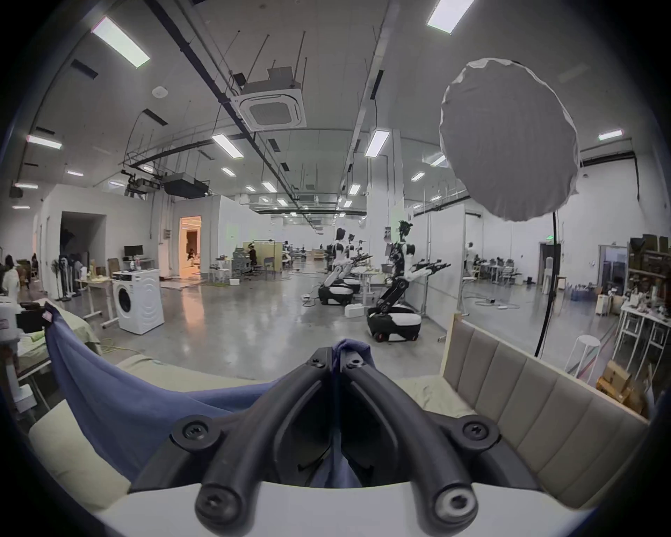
<question>the camera and pixel [356, 392] more than 0.03 m apart? (Y/N)</question>
<answer>Y</answer>
<question>Am I right that pixel [416, 126] is closer to the camera than pixel [232, 306], or not? (Y/N)</question>
<answer>N</answer>
<question>Tell me how far it is between pixel [356, 392] and pixel [429, 289]. In metres, please. Reply in plain English.</question>
<answer>The real-world distance between pixel [356, 392] and pixel [429, 289] is approximately 3.46 m.</answer>
